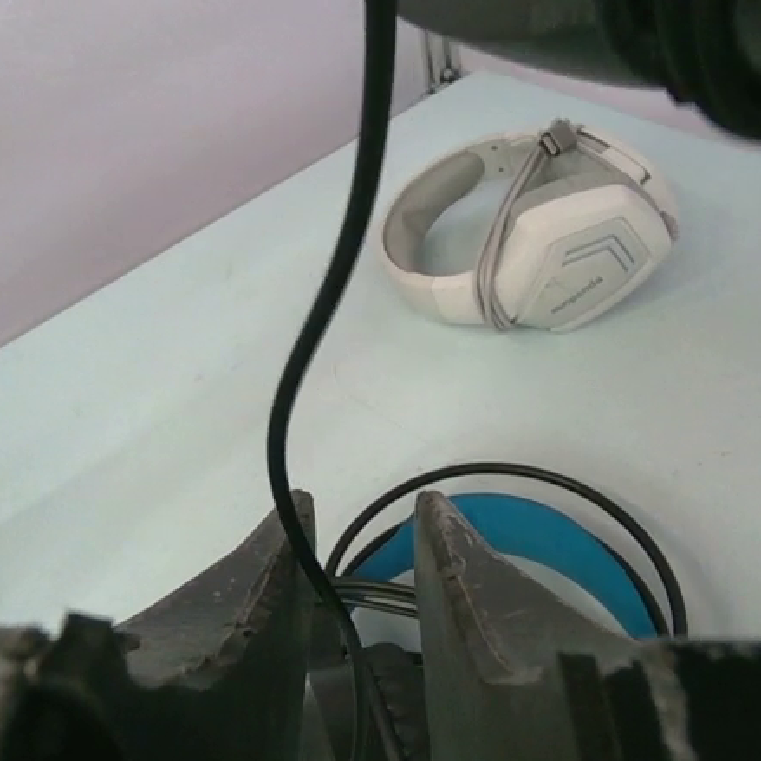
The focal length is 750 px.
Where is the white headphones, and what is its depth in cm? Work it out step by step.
Location: (586, 229)
Opposite edges: (402, 296), (653, 170)
Size in the image = √((653 − 402)² + (296 − 170)²) = 281 px
True size ≈ 18.3 cm
Depth = focal length × true size / size in the image = 750 × 18.3 / 281 = 48.8 cm
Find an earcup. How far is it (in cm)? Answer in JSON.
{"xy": [397, 671], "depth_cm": 28.3}
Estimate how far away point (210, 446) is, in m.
0.505
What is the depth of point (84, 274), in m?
0.720
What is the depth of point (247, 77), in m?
0.723
